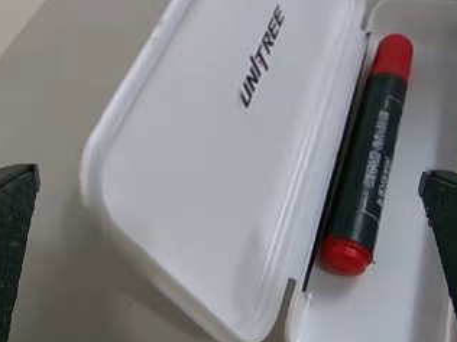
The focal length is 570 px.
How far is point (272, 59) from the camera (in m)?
0.212
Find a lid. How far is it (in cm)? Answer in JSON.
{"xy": [211, 104], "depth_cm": 18.0}
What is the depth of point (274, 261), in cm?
19.1
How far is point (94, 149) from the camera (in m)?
0.138
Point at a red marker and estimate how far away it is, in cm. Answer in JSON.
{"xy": [349, 235], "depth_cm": 20.3}
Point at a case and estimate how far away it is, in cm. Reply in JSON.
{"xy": [208, 209], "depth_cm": 17.1}
